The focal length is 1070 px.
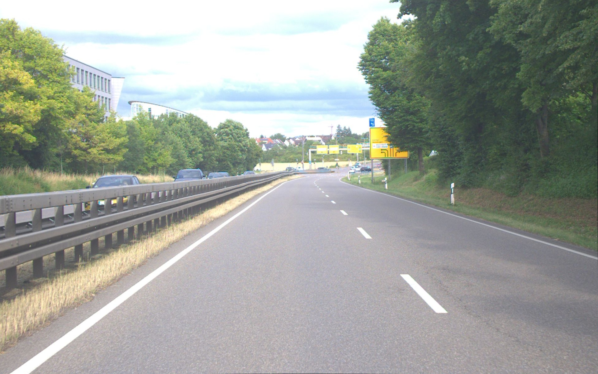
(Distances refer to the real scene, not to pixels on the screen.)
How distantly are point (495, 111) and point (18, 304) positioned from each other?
45039 millimetres

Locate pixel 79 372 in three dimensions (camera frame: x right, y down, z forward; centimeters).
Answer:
(-163, 142, 803)

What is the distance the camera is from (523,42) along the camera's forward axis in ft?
121

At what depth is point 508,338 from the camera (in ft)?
31.7

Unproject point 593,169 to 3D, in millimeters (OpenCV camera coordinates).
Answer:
(10951, -501, 39380)

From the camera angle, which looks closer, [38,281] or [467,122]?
[38,281]

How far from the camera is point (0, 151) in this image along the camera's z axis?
7705cm

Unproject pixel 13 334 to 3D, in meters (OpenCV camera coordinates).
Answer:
(-2.51, 1.34, 9.48)

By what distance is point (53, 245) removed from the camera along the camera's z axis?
13.2m

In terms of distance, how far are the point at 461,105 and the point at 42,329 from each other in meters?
50.2

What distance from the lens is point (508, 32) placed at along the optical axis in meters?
37.6

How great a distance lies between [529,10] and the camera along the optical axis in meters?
37.0

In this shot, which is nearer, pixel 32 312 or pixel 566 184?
pixel 32 312

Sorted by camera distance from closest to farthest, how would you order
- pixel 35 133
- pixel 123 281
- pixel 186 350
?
pixel 186 350 → pixel 123 281 → pixel 35 133

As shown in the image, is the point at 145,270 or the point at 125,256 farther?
the point at 125,256

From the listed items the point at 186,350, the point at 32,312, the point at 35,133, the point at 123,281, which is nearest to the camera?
the point at 186,350

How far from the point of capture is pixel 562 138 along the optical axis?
46.1 m

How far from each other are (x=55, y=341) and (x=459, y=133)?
60.2 m

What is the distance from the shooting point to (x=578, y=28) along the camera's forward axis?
30617 millimetres

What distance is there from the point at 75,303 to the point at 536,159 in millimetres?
38842

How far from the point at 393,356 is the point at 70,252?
7.99 metres

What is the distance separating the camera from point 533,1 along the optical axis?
31.8 metres

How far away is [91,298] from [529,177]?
3962cm
